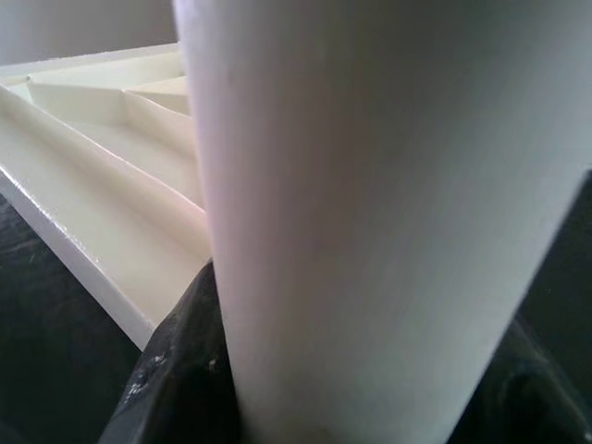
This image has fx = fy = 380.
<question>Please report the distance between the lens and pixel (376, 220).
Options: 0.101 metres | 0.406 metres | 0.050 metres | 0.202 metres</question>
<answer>0.050 metres</answer>
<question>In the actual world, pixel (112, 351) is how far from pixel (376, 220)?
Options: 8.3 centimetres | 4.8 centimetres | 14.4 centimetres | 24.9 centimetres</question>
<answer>14.4 centimetres</answer>
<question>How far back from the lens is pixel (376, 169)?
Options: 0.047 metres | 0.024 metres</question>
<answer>0.047 metres</answer>
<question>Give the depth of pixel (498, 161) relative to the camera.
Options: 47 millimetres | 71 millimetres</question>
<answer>47 millimetres</answer>
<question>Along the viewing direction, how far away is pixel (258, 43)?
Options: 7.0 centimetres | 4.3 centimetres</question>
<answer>4.3 centimetres</answer>
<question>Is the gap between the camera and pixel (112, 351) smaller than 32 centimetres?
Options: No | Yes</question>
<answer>Yes</answer>
